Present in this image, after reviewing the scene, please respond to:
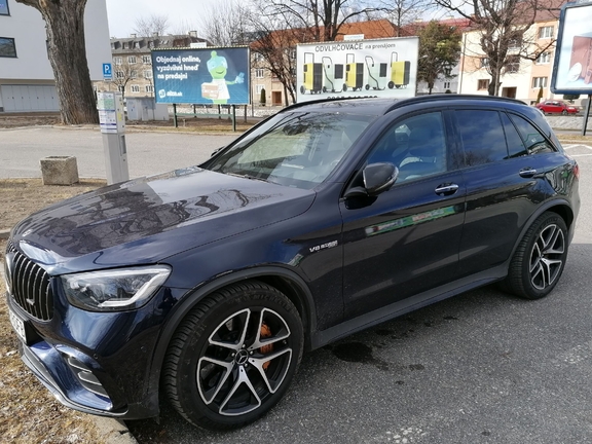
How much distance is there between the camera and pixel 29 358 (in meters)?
2.54

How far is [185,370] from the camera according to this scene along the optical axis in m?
2.31

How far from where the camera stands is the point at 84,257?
2275mm

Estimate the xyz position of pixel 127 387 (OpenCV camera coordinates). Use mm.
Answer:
(-784, 775, 2220)

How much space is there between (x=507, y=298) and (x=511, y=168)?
3.97 ft

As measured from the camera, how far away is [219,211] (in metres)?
2.65

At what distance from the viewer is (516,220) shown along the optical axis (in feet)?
12.8

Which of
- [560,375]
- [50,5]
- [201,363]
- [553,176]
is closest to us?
[201,363]

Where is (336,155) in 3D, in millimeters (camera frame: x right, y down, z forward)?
(273, -444, 3171)

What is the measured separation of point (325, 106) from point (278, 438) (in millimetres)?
2516

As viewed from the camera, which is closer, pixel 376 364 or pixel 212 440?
pixel 212 440

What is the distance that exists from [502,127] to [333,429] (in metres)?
2.85

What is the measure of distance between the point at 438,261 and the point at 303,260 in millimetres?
1232

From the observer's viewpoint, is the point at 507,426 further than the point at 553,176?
No

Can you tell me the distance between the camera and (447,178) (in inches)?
136

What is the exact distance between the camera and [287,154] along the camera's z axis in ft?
11.5

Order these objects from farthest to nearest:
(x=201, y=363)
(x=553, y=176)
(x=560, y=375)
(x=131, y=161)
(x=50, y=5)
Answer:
(x=50, y=5), (x=131, y=161), (x=553, y=176), (x=560, y=375), (x=201, y=363)

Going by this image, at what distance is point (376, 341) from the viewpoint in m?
3.52

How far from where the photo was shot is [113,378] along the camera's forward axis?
2185 millimetres

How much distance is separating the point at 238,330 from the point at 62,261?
3.07ft

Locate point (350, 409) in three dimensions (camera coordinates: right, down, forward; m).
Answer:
(0.32, 1.09, 2.74)

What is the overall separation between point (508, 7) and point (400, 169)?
31703mm
